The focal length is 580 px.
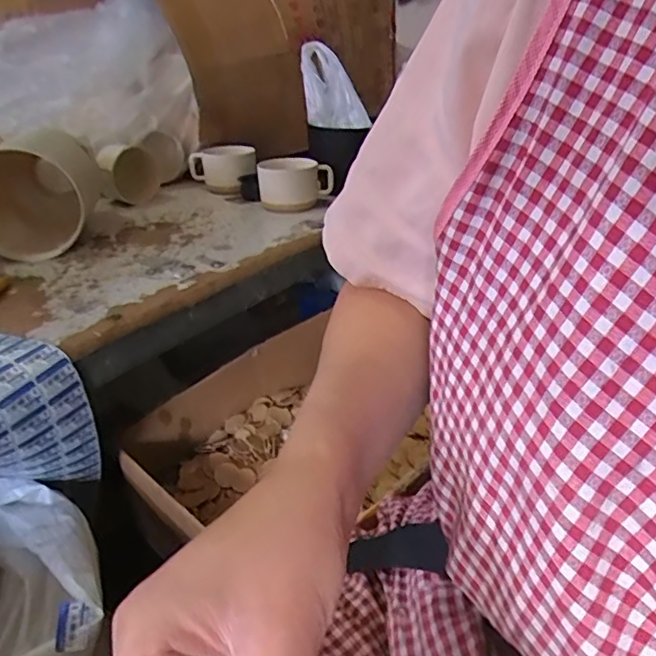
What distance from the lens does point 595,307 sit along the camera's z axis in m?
0.191

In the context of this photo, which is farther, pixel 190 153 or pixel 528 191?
pixel 190 153

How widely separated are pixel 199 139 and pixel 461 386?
0.869 meters

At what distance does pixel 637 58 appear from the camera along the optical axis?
7.70 inches

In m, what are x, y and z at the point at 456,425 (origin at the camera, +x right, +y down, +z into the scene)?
(0.059, 0.045, 0.264)

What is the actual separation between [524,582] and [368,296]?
0.667 feet

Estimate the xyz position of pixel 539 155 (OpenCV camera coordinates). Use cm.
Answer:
(8.1, -6.6, 22.4)

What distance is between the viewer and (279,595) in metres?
0.194

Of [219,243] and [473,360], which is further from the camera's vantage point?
[219,243]

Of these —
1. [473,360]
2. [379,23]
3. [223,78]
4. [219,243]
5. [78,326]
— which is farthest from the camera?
[379,23]

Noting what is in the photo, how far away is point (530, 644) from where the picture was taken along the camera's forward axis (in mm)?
233

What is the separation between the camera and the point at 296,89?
113.7 centimetres

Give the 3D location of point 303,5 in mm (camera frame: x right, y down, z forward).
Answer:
(-43, -570, 1025)

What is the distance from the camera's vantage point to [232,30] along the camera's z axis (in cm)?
100.7

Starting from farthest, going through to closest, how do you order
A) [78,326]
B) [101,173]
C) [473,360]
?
[101,173], [78,326], [473,360]

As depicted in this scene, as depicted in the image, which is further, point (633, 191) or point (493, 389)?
point (493, 389)

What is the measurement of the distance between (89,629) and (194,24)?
85.0 centimetres

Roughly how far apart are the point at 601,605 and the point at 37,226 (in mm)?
925

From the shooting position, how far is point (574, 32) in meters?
0.211

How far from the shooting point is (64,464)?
1.831ft

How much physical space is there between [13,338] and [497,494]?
1.494ft

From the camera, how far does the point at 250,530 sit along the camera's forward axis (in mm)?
218

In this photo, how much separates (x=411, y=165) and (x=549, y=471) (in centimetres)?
18.3
